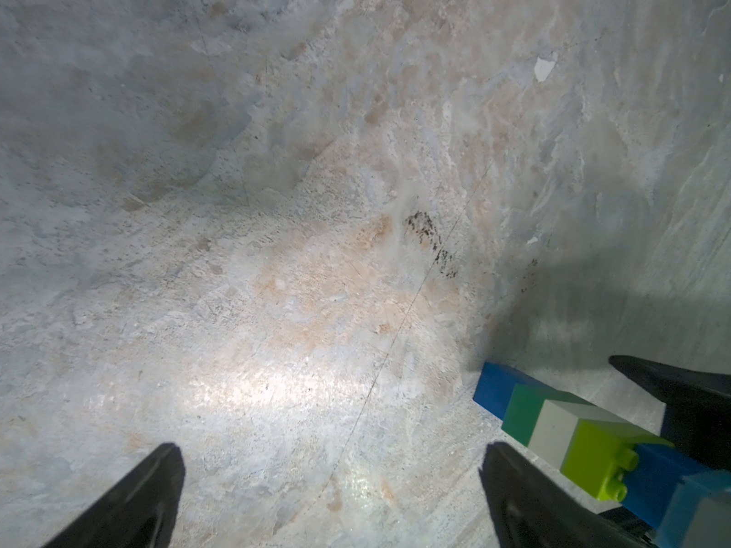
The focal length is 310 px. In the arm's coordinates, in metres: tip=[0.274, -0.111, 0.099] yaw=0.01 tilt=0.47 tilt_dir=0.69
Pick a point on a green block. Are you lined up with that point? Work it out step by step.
Green block: at (528, 396)
Going straight down, the gripper lands at: (274, 342)
Gap right in the image ~ 0.155 m
Gap up in the image ~ -0.040 m
Image right, in the arm's axes = (cos(yaw), sin(yaw)) = (cos(0.01), sin(0.01)) = (1.000, 0.010)
Image up, in the arm's axes = (-sin(yaw), cos(yaw)) = (-0.010, 1.000)
Move = gap right * image right + gap up * image up = 0.155 * (1.000, 0.010) + (-0.040) * (-0.010, 1.000) = (0.155, -0.038) m
New position = tip + move = (0.274, -0.111) + (0.155, -0.038) = (0.429, -0.149) m
Distance to move = sqrt(0.155**2 + (-0.038)**2) = 0.160 m
Lined up (within 0.02 m)? 0.160 >= 0.02, so no
